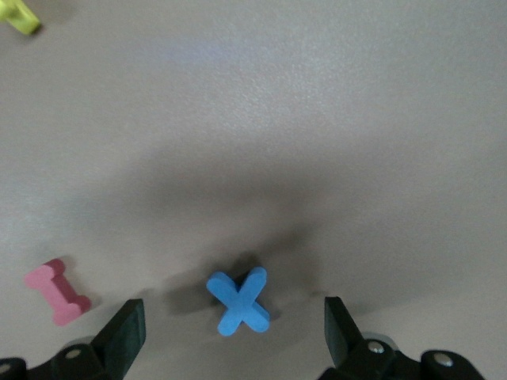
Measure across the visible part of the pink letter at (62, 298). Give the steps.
True span ≈ 3.1 cm
Opposite edges: (39, 266), (76, 317)
Span in pixels = √((76 - 39)² + (317 - 266)²) = 63 px
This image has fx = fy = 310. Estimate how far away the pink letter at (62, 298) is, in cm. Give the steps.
Depth = focal length · true span / span in pixels = 310 · 3.1 / 63 = 15.3 cm
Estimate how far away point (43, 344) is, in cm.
16.1
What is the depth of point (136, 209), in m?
0.149
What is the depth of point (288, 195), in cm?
14.6
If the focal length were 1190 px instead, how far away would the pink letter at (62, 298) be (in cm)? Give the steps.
Depth = focal length · true span / span in pixels = 1190 · 3.1 / 63 = 58.6 cm
